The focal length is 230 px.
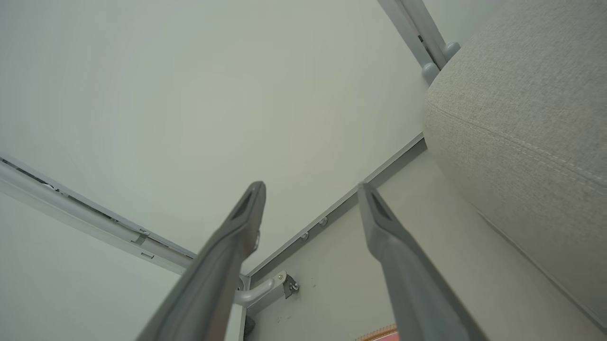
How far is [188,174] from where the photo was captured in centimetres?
70.5

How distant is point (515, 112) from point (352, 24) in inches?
17.59

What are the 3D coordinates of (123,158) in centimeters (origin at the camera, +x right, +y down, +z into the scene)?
(-51.4, -3.4, 65.1)

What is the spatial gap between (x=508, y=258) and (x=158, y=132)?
863 millimetres

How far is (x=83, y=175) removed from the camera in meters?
0.659

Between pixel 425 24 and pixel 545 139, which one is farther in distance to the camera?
pixel 425 24

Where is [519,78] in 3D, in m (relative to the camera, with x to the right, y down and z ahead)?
(0.230, -0.098, 0.236)

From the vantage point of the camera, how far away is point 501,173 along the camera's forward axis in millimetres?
247

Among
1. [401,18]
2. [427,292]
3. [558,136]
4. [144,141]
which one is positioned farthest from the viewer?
[144,141]

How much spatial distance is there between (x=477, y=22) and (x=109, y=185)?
1.119m

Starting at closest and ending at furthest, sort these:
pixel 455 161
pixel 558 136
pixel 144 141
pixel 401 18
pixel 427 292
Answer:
1. pixel 427 292
2. pixel 558 136
3. pixel 455 161
4. pixel 401 18
5. pixel 144 141

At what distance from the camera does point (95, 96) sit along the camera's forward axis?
1.832 feet

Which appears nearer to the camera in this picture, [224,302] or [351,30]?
[224,302]

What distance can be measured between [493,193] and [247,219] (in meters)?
0.312

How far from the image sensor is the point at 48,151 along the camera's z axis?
61.0cm

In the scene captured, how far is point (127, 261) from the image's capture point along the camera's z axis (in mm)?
652

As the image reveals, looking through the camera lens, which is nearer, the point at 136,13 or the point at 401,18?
the point at 136,13

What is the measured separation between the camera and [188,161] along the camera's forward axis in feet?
2.238

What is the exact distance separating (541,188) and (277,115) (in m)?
0.552

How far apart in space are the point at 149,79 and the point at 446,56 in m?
0.756

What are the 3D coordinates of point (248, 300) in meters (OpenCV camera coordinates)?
(-0.191, 0.458, 0.811)

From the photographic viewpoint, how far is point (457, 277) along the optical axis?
481 mm

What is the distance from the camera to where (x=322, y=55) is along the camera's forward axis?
579 mm
